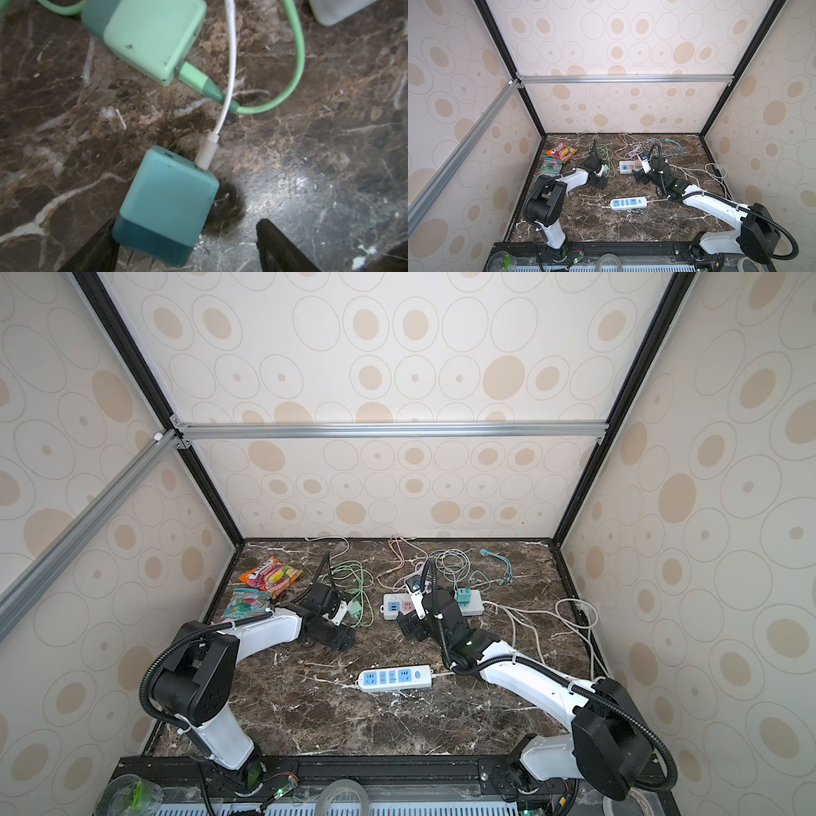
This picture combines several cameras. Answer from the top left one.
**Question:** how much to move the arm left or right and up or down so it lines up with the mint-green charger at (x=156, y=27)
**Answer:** left: 1.4 cm and up: 9.3 cm

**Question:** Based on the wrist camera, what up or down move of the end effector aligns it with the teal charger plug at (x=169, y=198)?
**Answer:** up: 2.7 cm

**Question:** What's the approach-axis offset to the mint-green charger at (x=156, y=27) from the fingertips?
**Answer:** 2.6 cm

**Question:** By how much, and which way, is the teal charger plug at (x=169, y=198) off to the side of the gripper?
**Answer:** left: 0.8 cm

